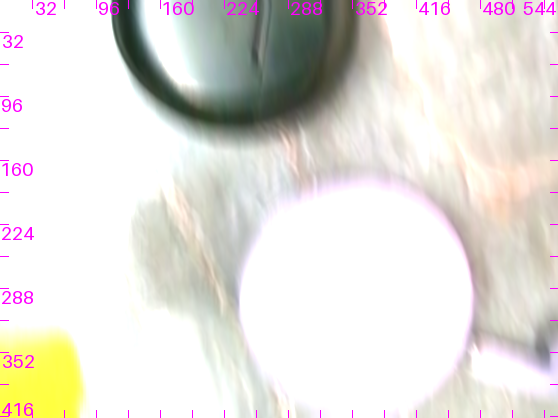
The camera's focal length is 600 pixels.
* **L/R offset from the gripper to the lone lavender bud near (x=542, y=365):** 42 millimeters right
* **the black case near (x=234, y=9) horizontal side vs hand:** left
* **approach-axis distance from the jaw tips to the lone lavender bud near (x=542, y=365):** 35 millimeters
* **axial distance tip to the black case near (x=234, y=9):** 44 millimeters
